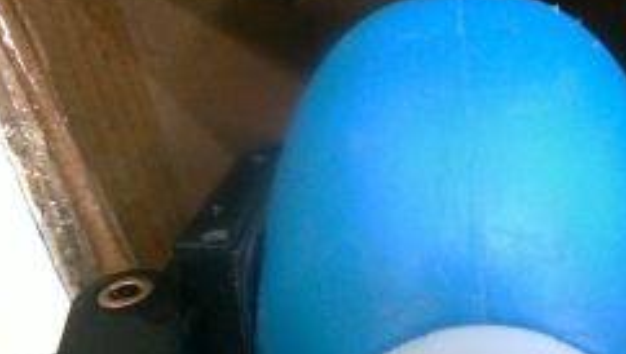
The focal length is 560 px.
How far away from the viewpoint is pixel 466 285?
6.4cm

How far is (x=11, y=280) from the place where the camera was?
0.985ft

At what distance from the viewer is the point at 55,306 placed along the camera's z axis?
0.298 m

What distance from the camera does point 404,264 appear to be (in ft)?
0.219

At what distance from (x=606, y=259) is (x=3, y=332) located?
0.316 meters

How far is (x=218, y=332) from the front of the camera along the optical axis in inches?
3.09

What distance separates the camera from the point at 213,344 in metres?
0.079

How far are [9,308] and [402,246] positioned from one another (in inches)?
11.46

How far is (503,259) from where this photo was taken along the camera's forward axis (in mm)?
63

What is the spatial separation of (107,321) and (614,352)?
58 mm

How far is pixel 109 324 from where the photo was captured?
6.8 centimetres

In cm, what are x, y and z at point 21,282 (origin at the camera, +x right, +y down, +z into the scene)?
(-14.0, 5.1, 29.9)

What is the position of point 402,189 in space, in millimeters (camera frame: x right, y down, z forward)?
(11, 2, 69)

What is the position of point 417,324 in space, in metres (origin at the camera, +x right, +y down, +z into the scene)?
(0.012, 0.017, 0.065)

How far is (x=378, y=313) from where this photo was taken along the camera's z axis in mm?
67
